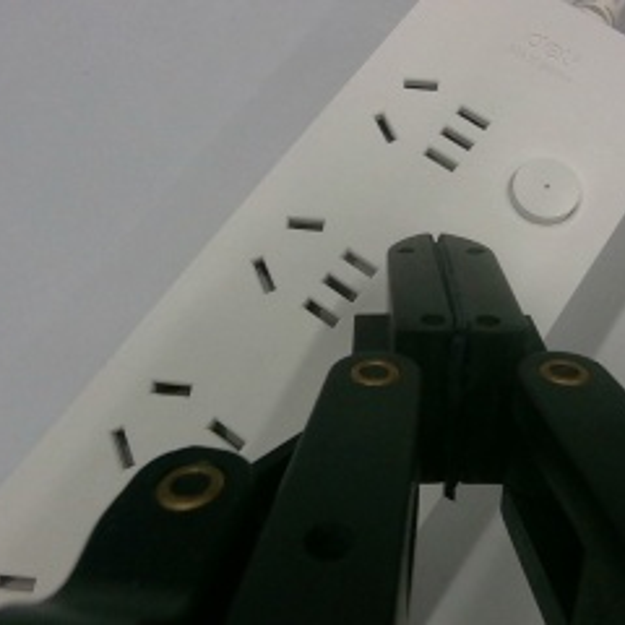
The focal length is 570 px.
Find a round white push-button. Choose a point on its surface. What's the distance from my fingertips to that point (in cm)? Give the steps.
Where the fingertips would meet: at (421, 288), depth ≈ 10.8 cm
Round white push-button: at (545, 191), depth ≈ 11.9 cm
Ahead = object depth - fingertip depth = 11.9 - 10.8 = 1.1 cm
Right of the fingertips ≈ 2.7 cm
Down from the fingertips ≈ -2.1 cm
Distance = sqrt(ahead^2 + right^2 + down^2) = sqrt(1.1^2 + 2.7^2 + (-2.1)^2) = 3.6 cm
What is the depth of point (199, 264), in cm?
11.6
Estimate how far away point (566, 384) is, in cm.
7.3
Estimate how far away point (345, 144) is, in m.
0.12
